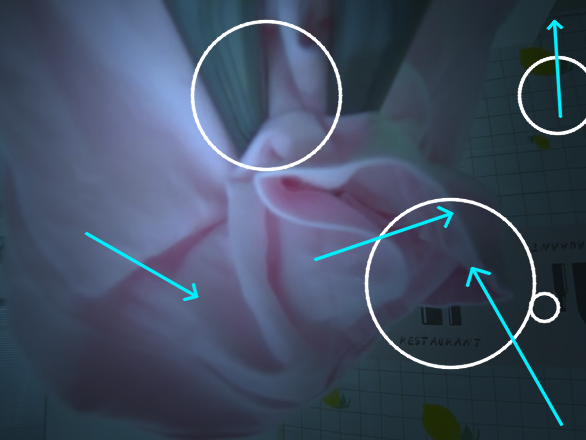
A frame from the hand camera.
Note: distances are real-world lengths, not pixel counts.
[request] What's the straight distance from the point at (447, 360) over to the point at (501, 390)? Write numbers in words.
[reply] eleven centimetres
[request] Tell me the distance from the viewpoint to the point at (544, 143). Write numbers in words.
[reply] sixty-three centimetres
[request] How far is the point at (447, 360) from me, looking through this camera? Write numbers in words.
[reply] sixty-one centimetres
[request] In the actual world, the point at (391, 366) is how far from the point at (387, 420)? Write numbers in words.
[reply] twelve centimetres
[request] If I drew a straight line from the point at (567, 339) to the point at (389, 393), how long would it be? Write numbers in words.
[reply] thirty-eight centimetres
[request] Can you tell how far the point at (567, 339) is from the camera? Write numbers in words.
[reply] fifty-four centimetres
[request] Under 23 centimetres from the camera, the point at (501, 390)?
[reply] no
